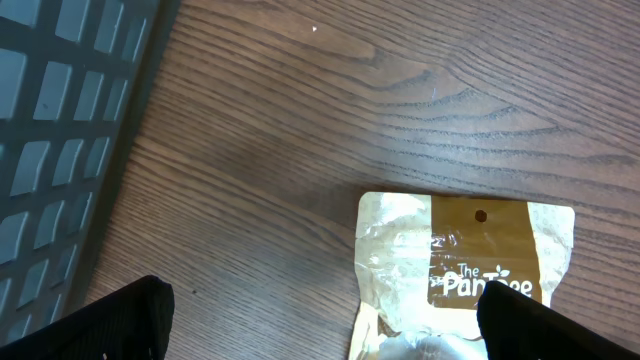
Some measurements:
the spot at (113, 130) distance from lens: 19.8 centimeters
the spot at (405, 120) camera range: 22.5 centimeters
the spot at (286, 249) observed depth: 24.3 centimeters
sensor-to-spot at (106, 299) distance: 7.6 centimeters
